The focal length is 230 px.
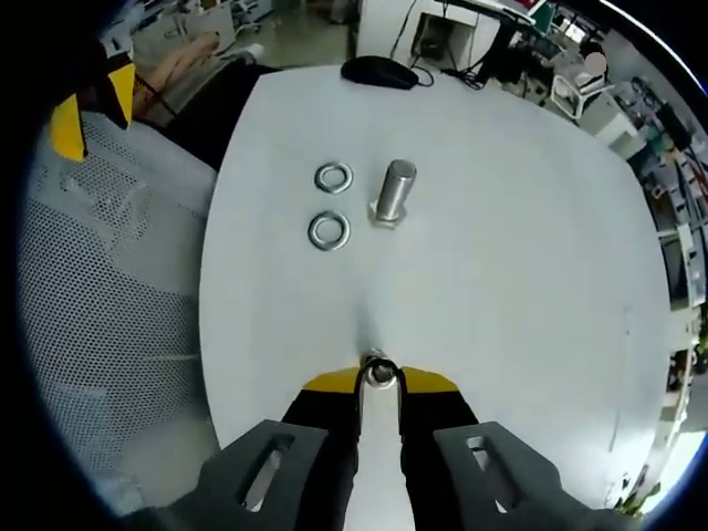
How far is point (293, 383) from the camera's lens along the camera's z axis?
16.0 cm

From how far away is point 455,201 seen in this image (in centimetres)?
21.6

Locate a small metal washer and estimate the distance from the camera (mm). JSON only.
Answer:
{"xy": [379, 373], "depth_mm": 121}

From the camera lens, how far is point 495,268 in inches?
7.98

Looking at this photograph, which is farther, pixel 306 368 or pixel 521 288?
pixel 521 288

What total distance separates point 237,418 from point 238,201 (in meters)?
0.199

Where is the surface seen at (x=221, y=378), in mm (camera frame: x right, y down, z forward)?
(-126, 95, 152)

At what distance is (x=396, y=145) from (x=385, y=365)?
21.5 centimetres

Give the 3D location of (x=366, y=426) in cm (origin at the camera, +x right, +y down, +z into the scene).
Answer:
(-0.3, 12.7, 15.6)

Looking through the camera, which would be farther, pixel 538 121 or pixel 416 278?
pixel 538 121

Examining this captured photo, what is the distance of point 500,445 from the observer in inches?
1.77

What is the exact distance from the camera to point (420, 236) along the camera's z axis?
202 millimetres

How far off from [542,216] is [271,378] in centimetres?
33.7

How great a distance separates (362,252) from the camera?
193 millimetres

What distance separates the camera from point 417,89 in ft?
0.878

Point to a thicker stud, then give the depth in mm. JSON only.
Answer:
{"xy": [391, 193], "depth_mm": 155}

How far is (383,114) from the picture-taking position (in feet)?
0.793

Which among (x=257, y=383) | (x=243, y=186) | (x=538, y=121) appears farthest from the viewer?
(x=538, y=121)

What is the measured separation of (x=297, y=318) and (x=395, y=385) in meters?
0.094

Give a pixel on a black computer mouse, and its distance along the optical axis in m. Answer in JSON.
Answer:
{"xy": [379, 72], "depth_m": 0.237}
